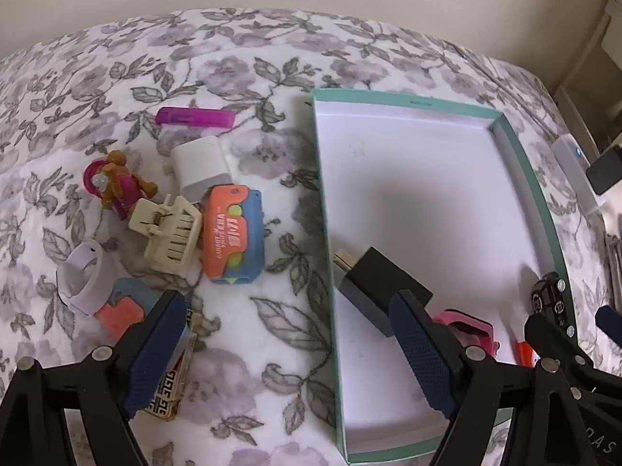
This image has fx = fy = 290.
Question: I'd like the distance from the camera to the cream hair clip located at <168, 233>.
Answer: Approximately 16.9 cm

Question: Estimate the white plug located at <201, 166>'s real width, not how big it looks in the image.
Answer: Approximately 4.0 cm

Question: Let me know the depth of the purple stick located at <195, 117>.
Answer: Approximately 25.8 cm

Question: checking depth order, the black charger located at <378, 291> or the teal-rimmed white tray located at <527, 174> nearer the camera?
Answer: The black charger

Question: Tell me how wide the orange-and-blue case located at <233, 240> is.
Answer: Approximately 4.2 cm

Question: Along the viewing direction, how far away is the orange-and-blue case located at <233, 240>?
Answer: Approximately 19.3 cm

